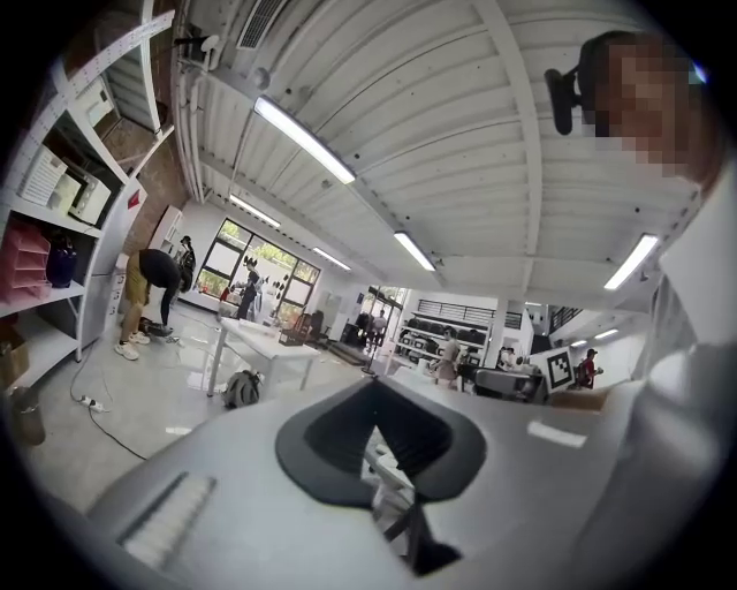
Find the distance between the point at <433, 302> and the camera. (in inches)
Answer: 205.2in
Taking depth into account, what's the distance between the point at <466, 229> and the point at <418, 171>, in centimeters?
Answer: 116.7cm
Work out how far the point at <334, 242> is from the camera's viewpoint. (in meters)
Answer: 4.072m
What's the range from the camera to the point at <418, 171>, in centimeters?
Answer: 167.4cm
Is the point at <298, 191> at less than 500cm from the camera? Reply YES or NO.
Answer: YES
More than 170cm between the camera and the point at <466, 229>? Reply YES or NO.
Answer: YES
